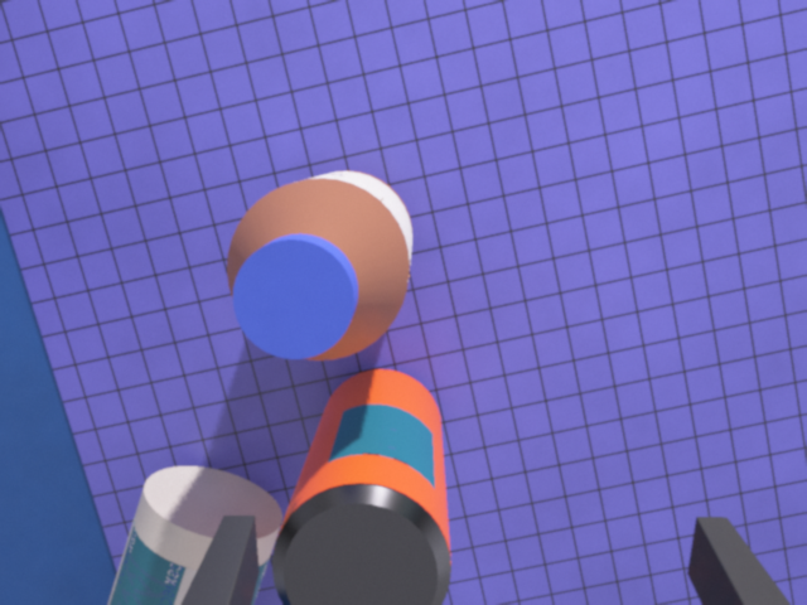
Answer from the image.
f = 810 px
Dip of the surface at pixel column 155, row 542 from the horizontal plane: 29 degrees
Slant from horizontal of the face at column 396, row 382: 90 degrees
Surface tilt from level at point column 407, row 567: 0 degrees
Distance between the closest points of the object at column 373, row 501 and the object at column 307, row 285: 1.3 inches
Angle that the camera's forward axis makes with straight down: 11 degrees
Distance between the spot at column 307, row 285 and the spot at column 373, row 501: 2.8 inches
